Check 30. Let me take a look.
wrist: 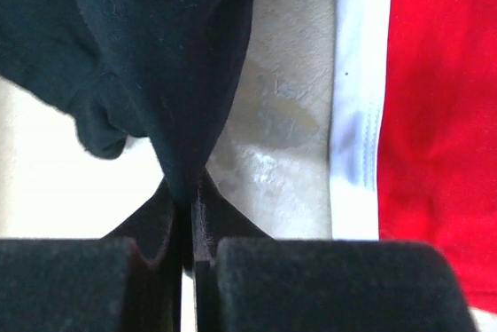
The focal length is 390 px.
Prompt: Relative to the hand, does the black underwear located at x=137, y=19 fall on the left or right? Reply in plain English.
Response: Left, I think.

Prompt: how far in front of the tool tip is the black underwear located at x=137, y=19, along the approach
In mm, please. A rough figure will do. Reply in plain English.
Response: I'd say 18 mm.

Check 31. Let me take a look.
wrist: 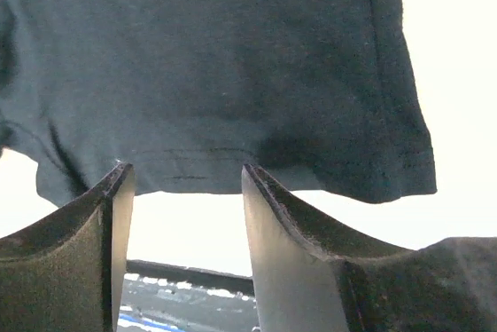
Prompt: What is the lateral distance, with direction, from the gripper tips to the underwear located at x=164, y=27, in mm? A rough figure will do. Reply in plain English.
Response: That's 9 mm to the left.

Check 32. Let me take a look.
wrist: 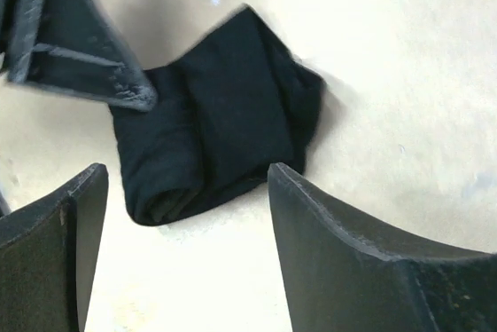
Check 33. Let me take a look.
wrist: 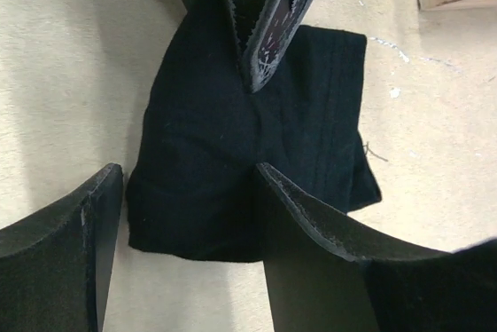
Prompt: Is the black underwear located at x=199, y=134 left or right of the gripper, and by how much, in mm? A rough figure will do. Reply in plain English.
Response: Looks like 4 mm to the right.

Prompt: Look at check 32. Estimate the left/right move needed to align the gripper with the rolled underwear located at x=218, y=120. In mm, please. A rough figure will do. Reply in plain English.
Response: 17 mm to the right to line up with the rolled underwear located at x=218, y=120.

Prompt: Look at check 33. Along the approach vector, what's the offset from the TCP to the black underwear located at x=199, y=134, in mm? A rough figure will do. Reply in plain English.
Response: Approx. 9 mm.

